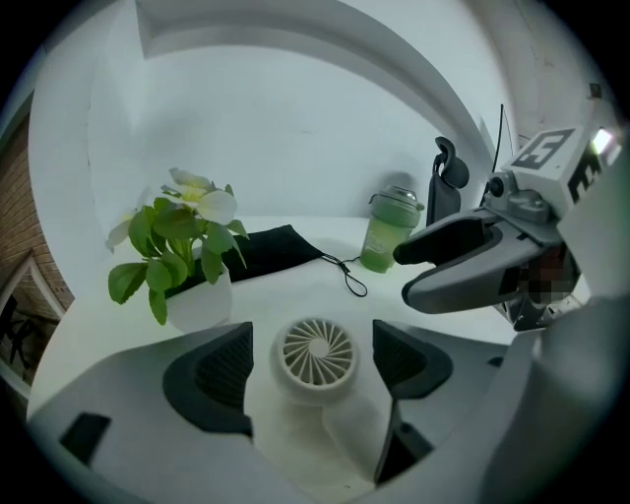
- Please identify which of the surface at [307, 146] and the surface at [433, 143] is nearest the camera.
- the surface at [307, 146]
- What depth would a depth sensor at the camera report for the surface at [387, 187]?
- about 22.9 cm
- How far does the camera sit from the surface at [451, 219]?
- about 12.0 cm
